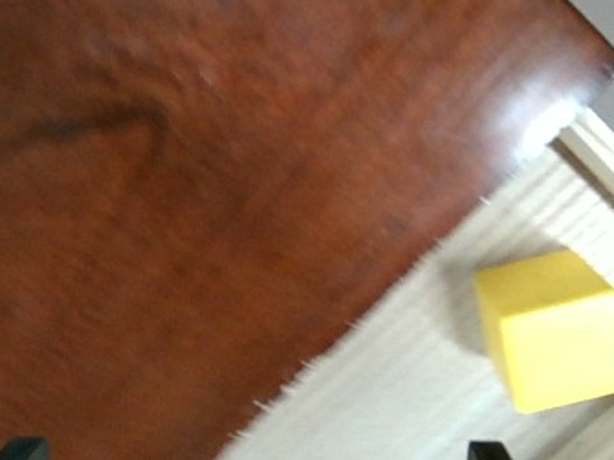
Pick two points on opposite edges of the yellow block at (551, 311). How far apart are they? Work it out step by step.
Physical span ≈ 6.4 cm
Opposite edges: (539, 258), (572, 401)
Span in the image = √((572 − 539)² + (401 − 258)²) = 147 px
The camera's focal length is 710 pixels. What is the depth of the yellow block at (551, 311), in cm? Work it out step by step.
Depth = focal length × physical span ÷ span in the image = 710 × 6.4 ÷ 147 = 30.9 cm
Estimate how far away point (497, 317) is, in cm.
29.9
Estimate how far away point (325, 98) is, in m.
0.229
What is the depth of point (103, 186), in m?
0.240
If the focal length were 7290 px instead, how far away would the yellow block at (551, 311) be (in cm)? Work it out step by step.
Depth = focal length × physical span ÷ span in the image = 7290 × 6.4 ÷ 147 = 317.4 cm
